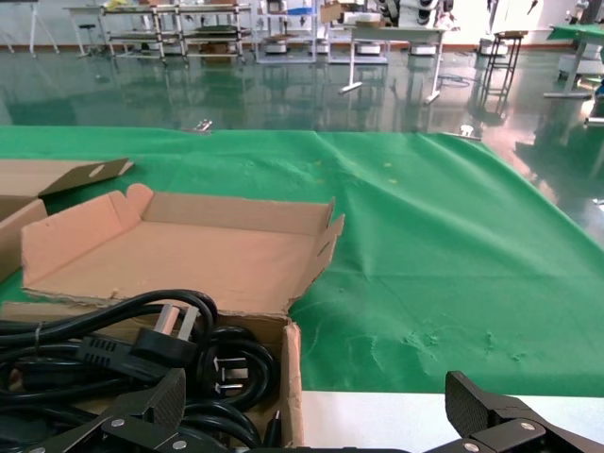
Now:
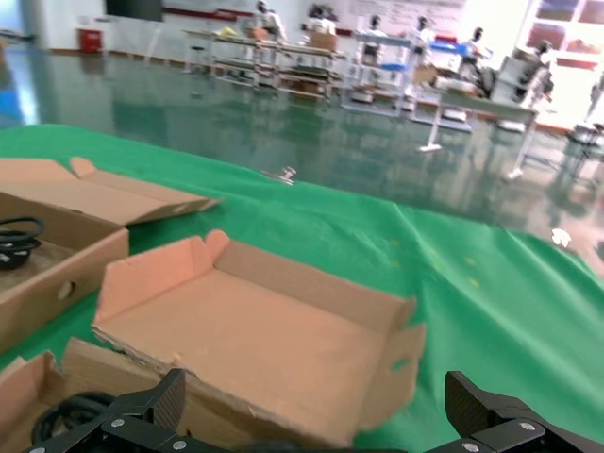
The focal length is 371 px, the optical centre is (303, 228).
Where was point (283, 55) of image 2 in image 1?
[184, 17]
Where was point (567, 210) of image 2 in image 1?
[487, 121]
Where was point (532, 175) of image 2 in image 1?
[450, 94]
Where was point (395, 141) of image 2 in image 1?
[318, 86]
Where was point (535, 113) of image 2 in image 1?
[441, 32]
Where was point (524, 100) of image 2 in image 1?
[428, 21]
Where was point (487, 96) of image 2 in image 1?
[395, 24]
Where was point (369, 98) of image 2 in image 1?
[283, 48]
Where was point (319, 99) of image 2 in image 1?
[233, 59]
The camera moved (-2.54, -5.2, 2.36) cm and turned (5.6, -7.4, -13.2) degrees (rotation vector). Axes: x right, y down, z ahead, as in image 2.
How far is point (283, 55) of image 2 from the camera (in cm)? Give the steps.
In image 1: (184, 17)
Lens distortion: small
Without the rotation = (184, 17) rotated by (-5.6, 7.4, 13.2) degrees = (282, 52)
Disparity in y = 52 - 55 = -3 px, too small to triangulate
Depth ~ 467.8 cm
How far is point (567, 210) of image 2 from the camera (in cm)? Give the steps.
In image 1: (487, 121)
Lens distortion: small
Without the rotation = (487, 121) rotated by (-5.6, 7.4, 13.2) degrees = (564, 205)
Disparity in y = 205 - 210 = -5 px, too small to triangulate
Depth ~ 260.0 cm
